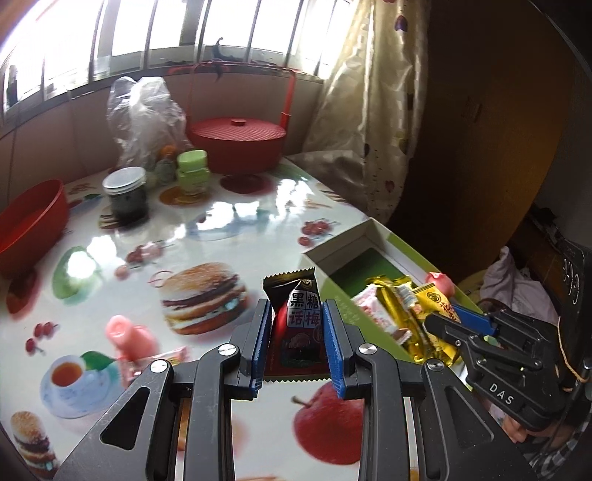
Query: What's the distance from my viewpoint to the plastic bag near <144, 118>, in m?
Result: 0.280
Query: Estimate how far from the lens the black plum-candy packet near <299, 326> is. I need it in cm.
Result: 10.6
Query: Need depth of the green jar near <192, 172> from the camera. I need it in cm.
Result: 32.4
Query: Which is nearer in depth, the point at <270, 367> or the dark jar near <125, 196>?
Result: point at <270, 367>
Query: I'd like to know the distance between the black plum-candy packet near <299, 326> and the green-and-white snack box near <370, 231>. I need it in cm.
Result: 26.1
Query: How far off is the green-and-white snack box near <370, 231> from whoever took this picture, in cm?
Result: 33.3
